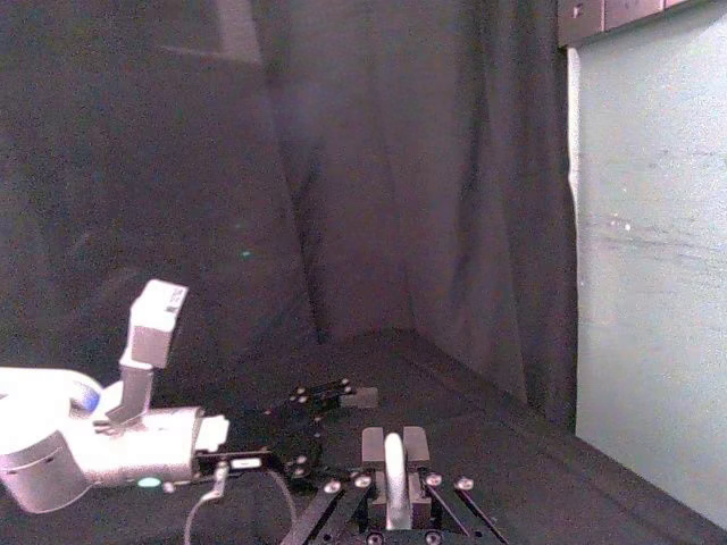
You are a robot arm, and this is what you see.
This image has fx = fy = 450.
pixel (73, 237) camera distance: 0.708 meters.
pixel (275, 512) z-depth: 0.438 meters.
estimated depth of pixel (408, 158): 0.801 meters.
